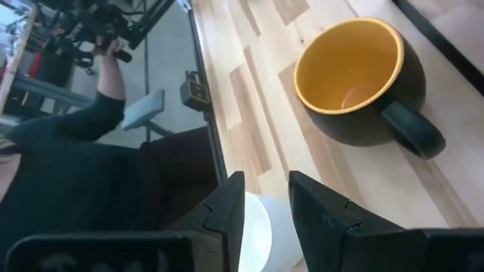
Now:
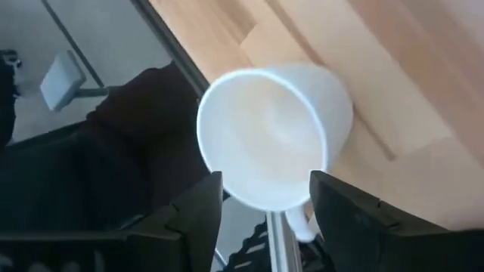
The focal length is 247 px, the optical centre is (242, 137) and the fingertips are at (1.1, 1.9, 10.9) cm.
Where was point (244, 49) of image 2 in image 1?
[259, 180]
